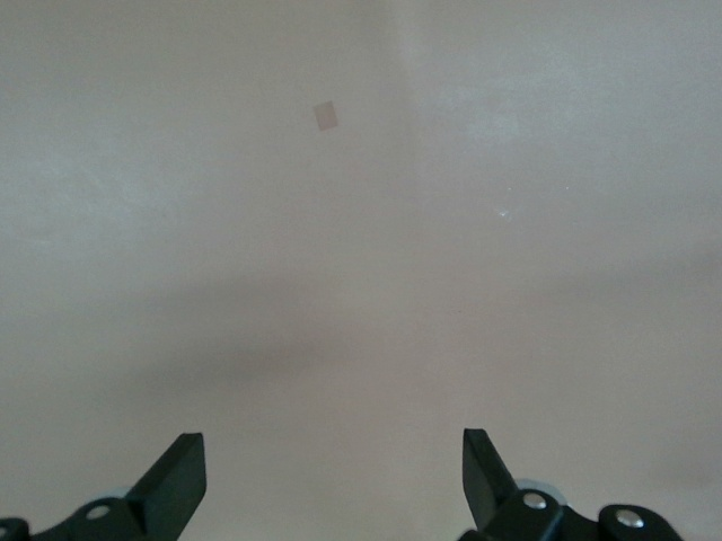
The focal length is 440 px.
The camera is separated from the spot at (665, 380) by 0.58 m.
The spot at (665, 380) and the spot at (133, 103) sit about 0.76 m from each other.
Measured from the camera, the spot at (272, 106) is 0.51 m away.
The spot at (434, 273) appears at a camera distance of 0.55 m.
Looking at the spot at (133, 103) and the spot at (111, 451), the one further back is the spot at (111, 451).
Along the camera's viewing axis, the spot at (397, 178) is 0.53 m out.
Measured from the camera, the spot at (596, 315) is 0.56 m away.
